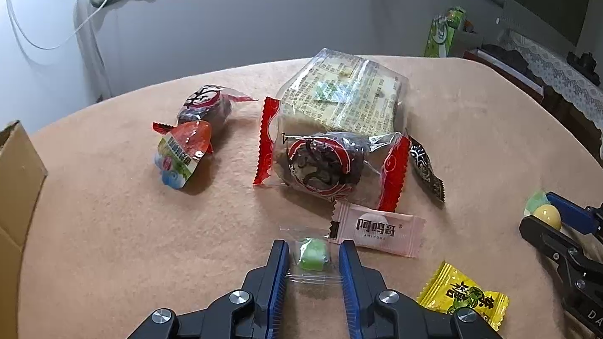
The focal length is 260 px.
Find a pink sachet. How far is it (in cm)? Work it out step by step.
Position in the image: (378, 230)
Edge pixels: (372, 249), (380, 211)
Apparent size = sqrt((380 - 372)^2 + (249 - 211)^2) = 39 px
Actual size ≈ 2.0 cm
Depth = focal length * actual size / apparent size = 260 * 2.0 / 39 = 13.3 cm
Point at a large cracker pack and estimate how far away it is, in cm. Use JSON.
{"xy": [344, 96], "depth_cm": 17.1}
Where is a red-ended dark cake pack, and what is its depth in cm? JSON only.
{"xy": [328, 165], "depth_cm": 12.4}
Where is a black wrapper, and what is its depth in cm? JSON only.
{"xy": [426, 171], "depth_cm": 15.3}
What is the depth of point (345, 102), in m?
0.167
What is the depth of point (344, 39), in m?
0.703
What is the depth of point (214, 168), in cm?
16.4
